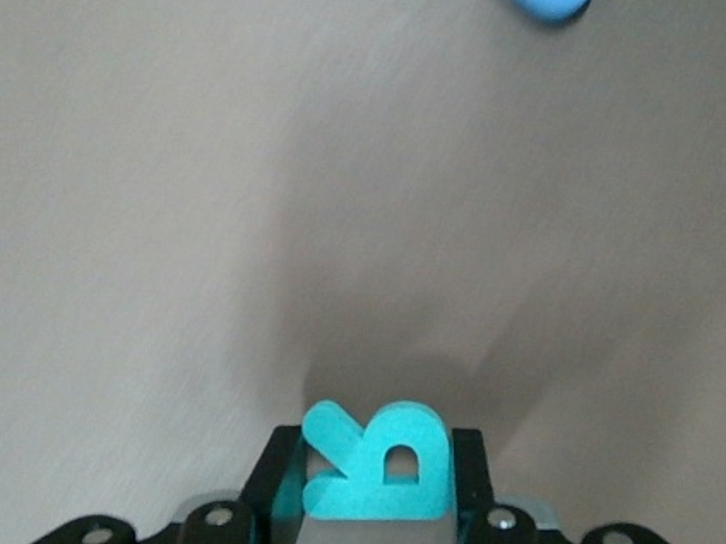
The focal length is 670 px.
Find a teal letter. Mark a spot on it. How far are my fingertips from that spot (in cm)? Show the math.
Where the fingertips would meet: at (376, 485), depth ≈ 16.4 cm
Teal letter: at (374, 457), depth ≈ 15.0 cm
Forward = object depth − fingertip depth = 15.0 − 16.4 = -1.4 cm
Right of the fingertips ≈ 0.0 cm
Down from the fingertips ≈ -1.2 cm
Total distance = √(forward² + right² + down²) = √((-1.4)² + 0.0² + (-1.2)²) = 1.8 cm
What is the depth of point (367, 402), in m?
0.164
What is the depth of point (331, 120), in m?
0.157
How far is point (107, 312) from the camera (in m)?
0.162
